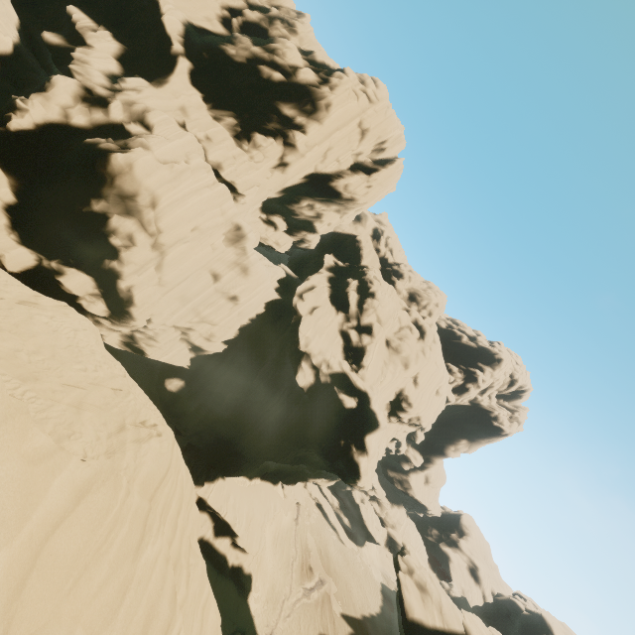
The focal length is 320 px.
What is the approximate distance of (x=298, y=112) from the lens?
28594mm

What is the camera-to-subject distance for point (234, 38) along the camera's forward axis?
28.0m

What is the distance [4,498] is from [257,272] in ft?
89.4

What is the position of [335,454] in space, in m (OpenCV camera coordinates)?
(1.78, 13.32, 30.77)

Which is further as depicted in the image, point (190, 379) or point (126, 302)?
point (190, 379)

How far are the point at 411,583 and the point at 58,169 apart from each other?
4230 centimetres

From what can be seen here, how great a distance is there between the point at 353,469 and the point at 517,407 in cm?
5448

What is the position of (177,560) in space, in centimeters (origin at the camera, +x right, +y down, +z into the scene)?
(-453, 782, 1023)

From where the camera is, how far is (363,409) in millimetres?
31297

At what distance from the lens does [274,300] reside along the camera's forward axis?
35.8 metres

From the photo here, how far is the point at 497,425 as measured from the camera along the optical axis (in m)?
62.3

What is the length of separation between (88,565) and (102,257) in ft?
75.3

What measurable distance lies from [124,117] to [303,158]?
48.3 feet

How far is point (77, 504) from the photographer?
6133 mm

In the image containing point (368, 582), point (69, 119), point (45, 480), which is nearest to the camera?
point (45, 480)

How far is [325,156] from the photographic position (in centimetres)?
3306

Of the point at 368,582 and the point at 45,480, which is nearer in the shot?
the point at 45,480

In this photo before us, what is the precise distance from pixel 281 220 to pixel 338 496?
5339cm

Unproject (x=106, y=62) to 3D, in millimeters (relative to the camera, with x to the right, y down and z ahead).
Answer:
(-16249, -19690, 24469)

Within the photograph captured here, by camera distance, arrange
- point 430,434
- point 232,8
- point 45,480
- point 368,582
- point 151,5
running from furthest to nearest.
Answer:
point 430,434
point 368,582
point 232,8
point 151,5
point 45,480

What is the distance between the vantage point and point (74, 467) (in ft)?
20.4

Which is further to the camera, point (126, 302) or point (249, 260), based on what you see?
point (249, 260)

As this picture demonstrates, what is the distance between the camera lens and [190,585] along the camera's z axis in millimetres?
11570
